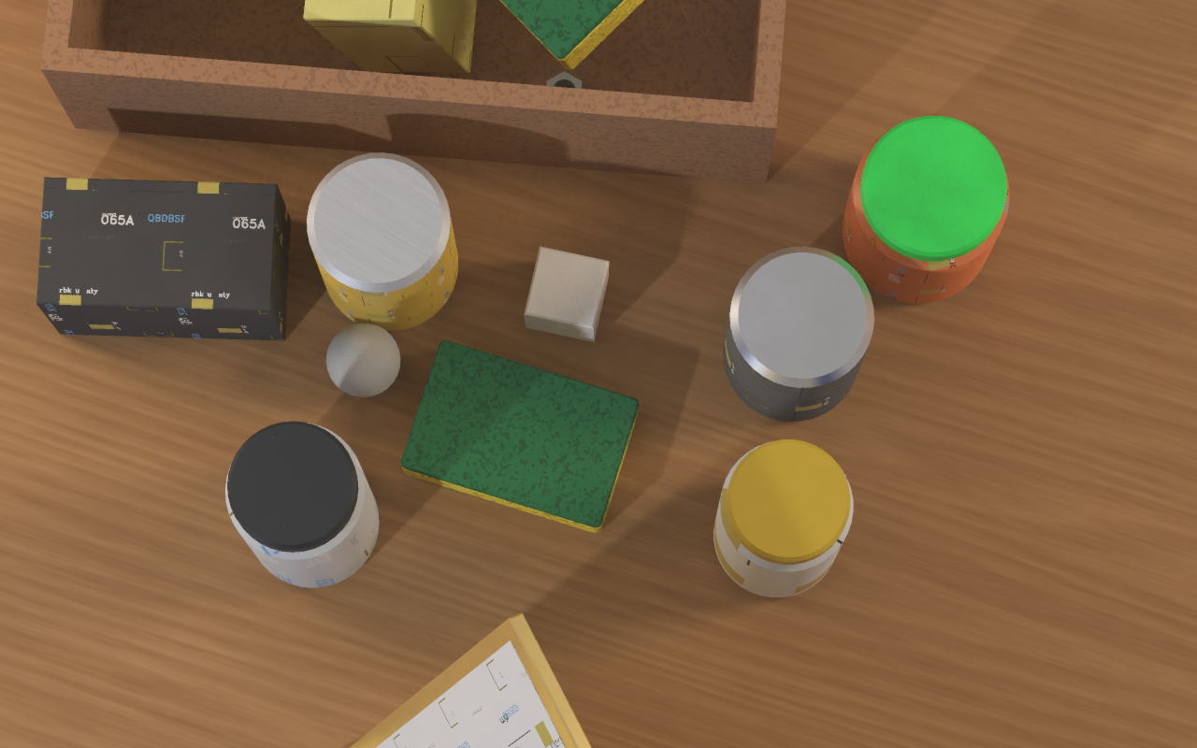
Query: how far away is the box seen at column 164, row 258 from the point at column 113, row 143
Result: I'd say 0.12 metres.
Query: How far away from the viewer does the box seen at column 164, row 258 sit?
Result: I'd say 1.81 metres.
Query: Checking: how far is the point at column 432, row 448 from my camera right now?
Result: The point at column 432, row 448 sits about 1.85 metres away.
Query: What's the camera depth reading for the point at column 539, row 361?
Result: The camera is 1.89 metres from the point at column 539, row 361.
